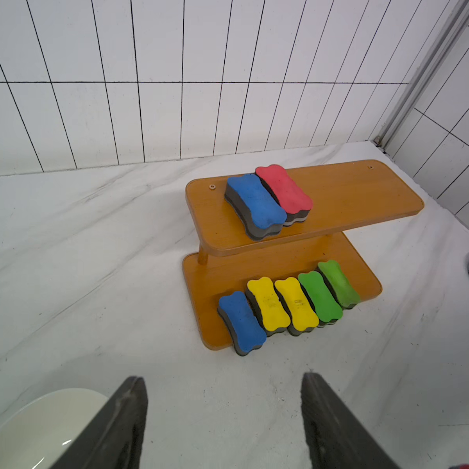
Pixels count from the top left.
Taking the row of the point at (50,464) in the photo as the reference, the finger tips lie above it.
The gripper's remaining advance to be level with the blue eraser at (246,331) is 16.9 cm.
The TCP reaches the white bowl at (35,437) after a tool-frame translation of 15.8 cm to the left, 16.1 cm down and 6.8 cm forward.
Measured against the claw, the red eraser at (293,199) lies right.
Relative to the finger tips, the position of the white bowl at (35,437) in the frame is lower.
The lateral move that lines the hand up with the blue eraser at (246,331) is 3.6 cm to the right.
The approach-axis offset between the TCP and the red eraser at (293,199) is 19.3 cm.
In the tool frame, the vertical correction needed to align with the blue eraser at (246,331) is 14.8 cm down.
